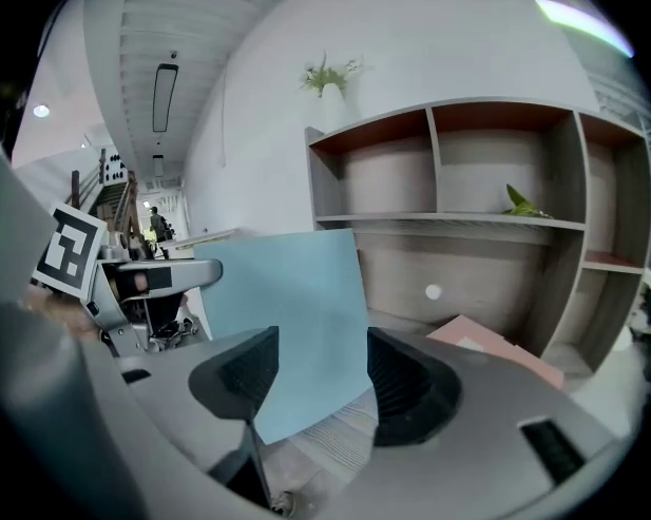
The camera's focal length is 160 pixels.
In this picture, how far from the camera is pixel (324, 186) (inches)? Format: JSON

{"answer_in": 17.7}

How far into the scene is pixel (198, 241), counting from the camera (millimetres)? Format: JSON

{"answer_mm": 634}

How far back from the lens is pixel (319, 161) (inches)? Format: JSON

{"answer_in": 16.4}

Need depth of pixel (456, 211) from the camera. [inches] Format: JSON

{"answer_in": 12.7}

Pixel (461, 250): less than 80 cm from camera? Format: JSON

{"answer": true}

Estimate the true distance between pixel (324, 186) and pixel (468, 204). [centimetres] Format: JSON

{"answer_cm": 39.4}

